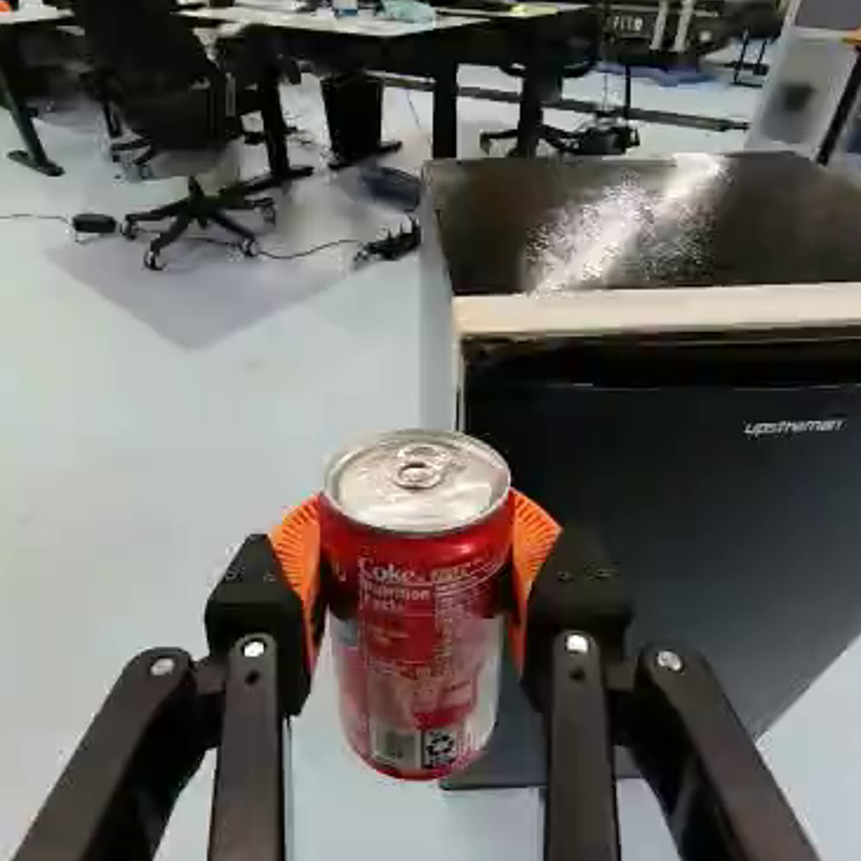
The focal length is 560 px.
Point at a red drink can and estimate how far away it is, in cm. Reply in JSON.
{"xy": [412, 504], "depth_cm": 14.5}
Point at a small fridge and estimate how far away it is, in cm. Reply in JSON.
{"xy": [732, 363], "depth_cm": 38.2}
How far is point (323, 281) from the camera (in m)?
2.144
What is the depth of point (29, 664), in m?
1.001
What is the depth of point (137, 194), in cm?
291.2
